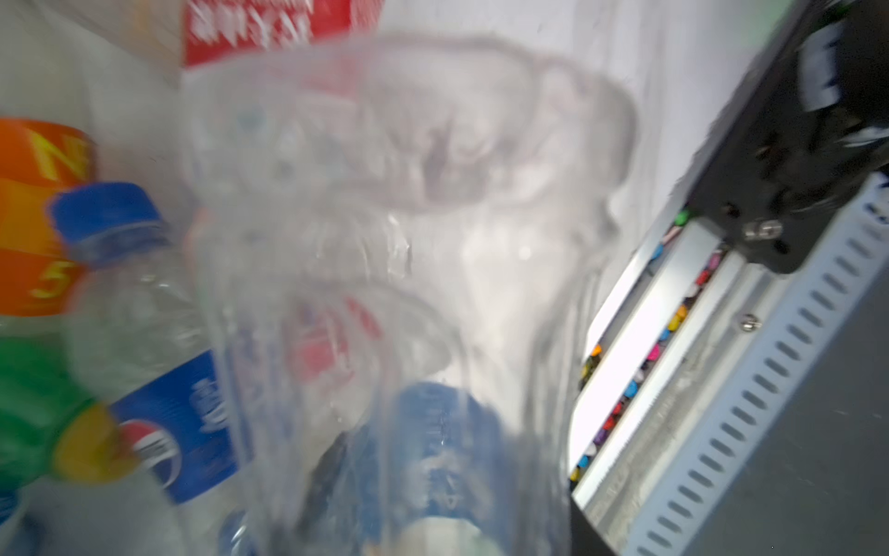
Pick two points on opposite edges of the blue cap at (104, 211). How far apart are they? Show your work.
Real size ≈ 1.8 cm
Endpoints: (98, 183), (109, 230)
Size in pixels = √((109 − 98)² + (230 − 183)²) = 48 px
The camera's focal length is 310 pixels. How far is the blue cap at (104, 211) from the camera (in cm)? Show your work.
Depth = focal length × real size ÷ size in pixels = 310 × 1.8 ÷ 48 = 11.6 cm
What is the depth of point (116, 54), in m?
0.147
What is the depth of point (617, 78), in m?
0.160
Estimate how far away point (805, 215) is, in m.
0.165
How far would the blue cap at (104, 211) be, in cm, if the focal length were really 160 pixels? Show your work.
Depth = focal length × real size ÷ size in pixels = 160 × 1.8 ÷ 48 = 6.0 cm
